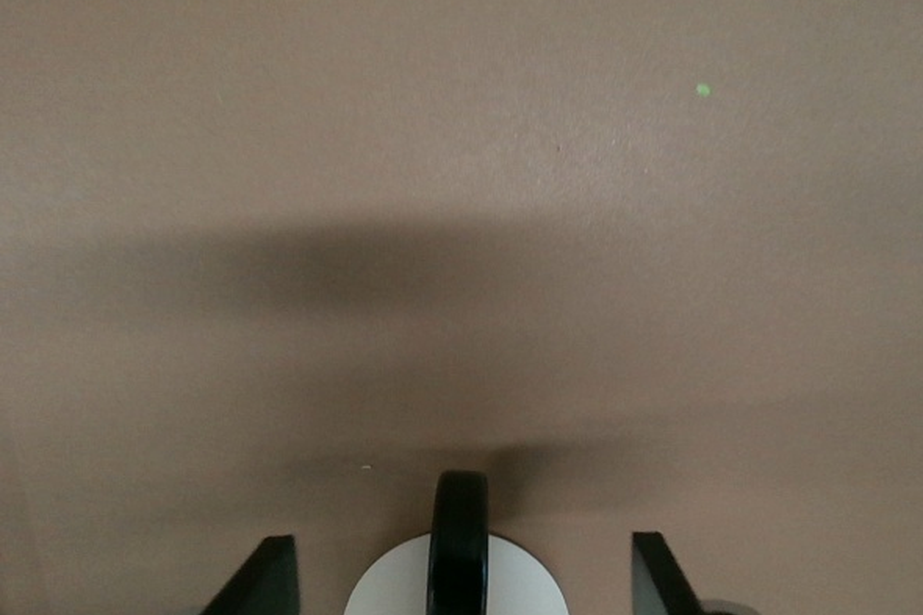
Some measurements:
Work out how far the gripper fingertips are from the dark handle located at column 459, row 561. In inches, please.
Answer:
around 0.2 inches
